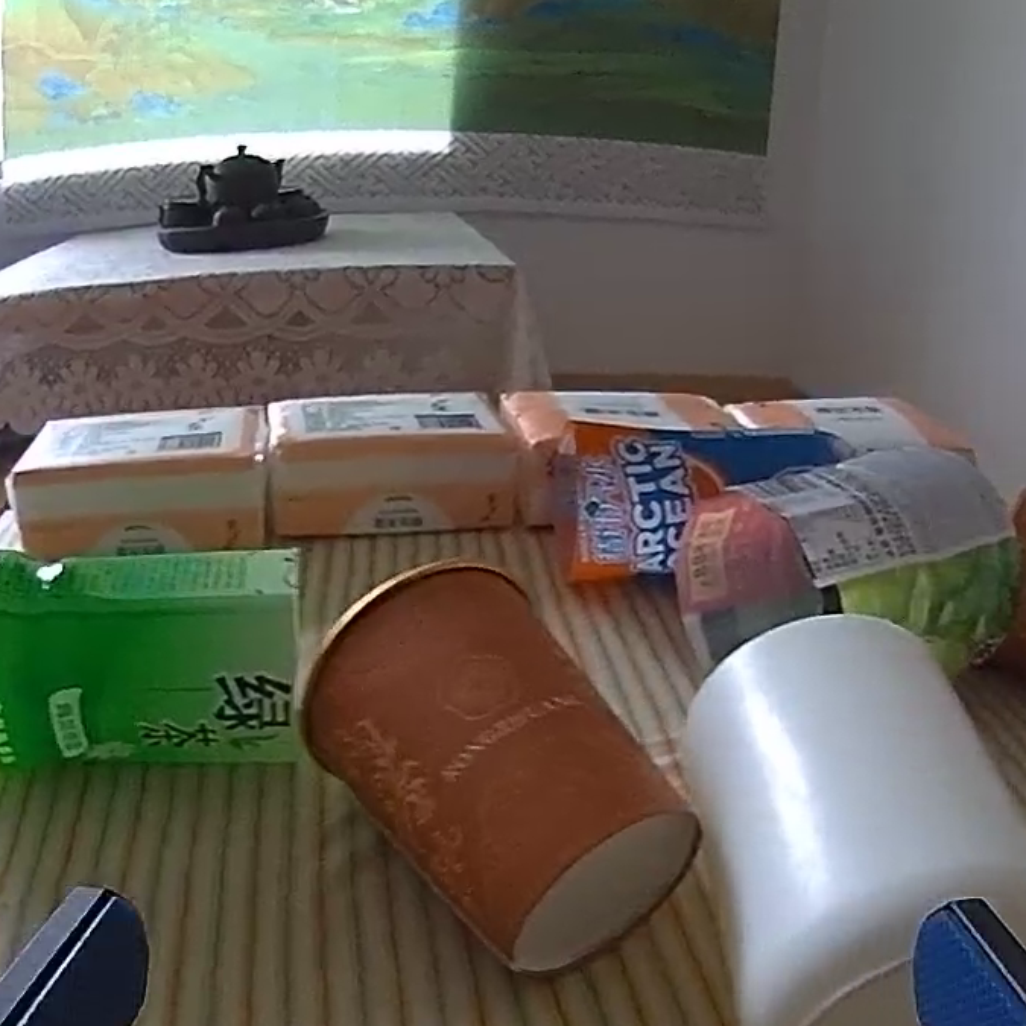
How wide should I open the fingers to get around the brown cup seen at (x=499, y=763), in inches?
approximately 2.4 inches

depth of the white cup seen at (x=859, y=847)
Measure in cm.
approximately 16.1 centimeters

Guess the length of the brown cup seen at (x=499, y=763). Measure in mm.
approximately 104 millimeters

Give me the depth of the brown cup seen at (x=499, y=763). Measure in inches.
approximately 7.7 inches

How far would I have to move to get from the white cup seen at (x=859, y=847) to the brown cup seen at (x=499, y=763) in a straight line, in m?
approximately 0.077 meters

